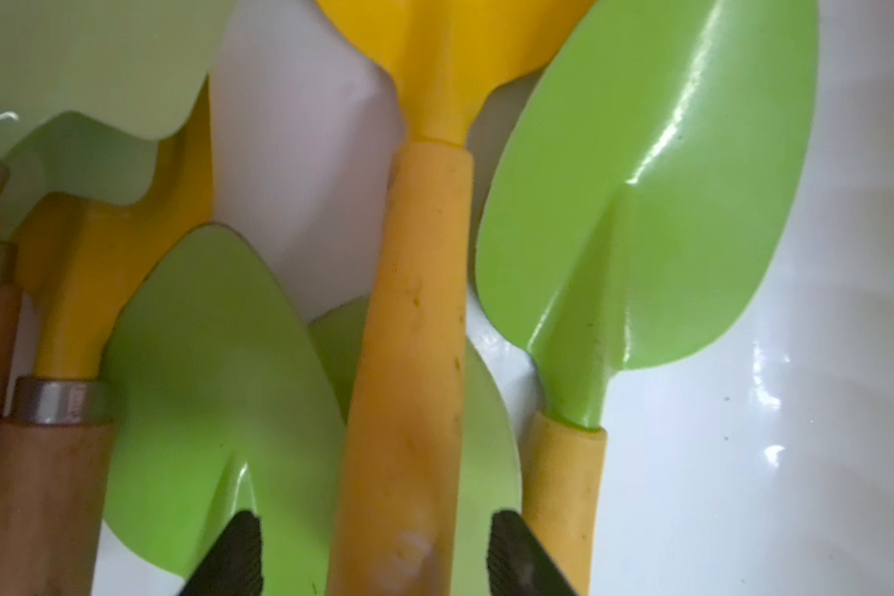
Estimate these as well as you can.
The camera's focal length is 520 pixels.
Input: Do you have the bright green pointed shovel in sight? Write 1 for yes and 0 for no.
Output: 1
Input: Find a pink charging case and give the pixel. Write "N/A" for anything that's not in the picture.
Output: N/A
